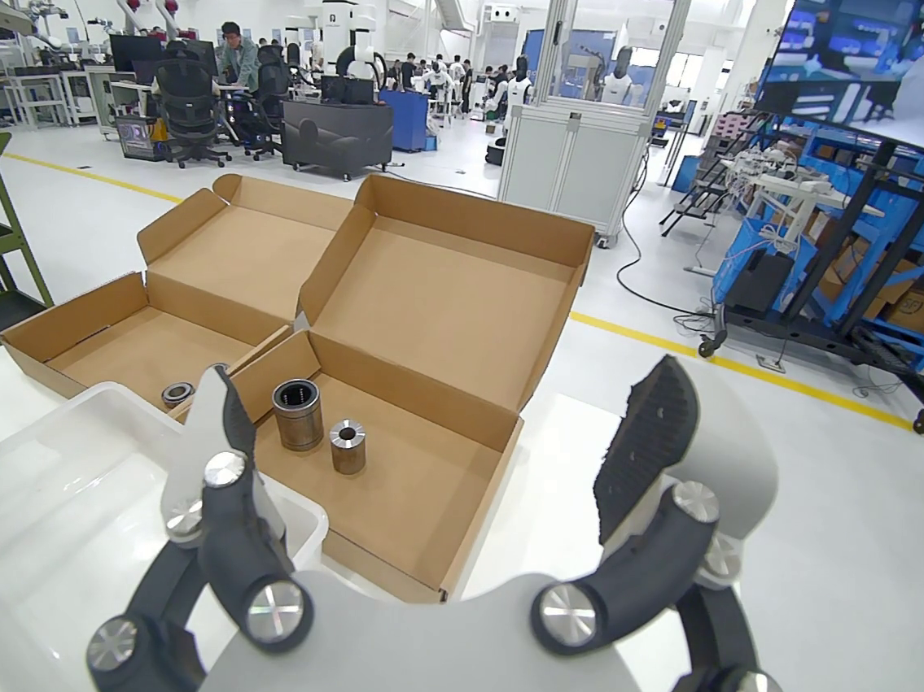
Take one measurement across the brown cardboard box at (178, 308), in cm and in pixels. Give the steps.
Actual size ~ 47.8 cm
Edges: (61, 394), (332, 197)
Size in pixels = sqrt((332 - 61)**2 + (394 - 197)**2) = 335 px
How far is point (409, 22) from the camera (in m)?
5.463
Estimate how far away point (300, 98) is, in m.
3.159
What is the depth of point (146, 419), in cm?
37.8
